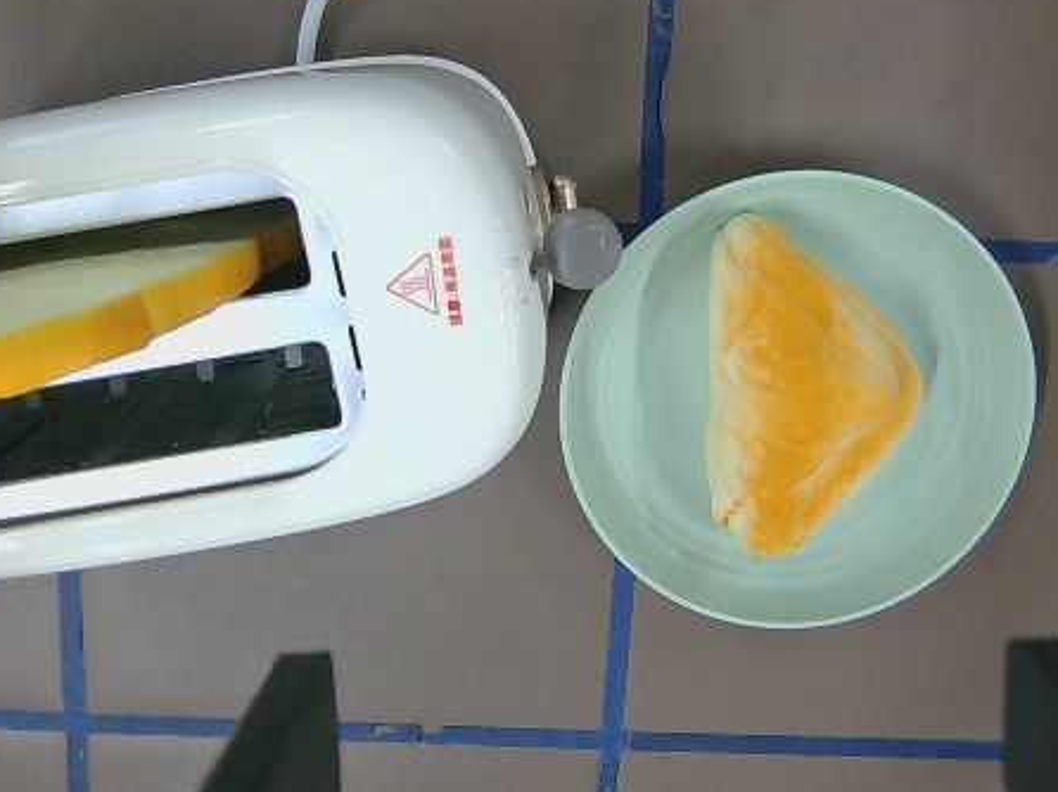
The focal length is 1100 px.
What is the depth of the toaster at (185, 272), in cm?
31.7
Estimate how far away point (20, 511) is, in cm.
32.0
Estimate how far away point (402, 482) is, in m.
0.320
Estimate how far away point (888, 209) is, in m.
0.447
